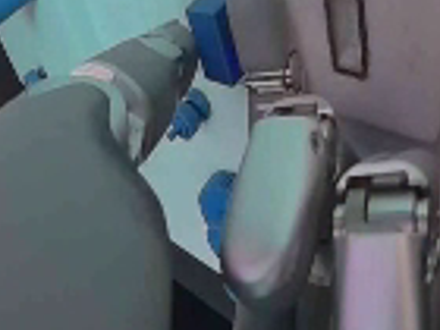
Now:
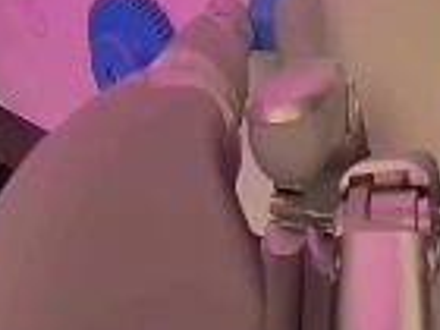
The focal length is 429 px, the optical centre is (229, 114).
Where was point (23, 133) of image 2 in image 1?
hidden
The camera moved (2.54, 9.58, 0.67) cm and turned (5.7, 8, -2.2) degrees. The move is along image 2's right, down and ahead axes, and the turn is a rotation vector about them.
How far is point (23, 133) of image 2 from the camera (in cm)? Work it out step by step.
Match in image 1: hidden, so can't triangulate
Depth by eye ≈ 36.5 cm
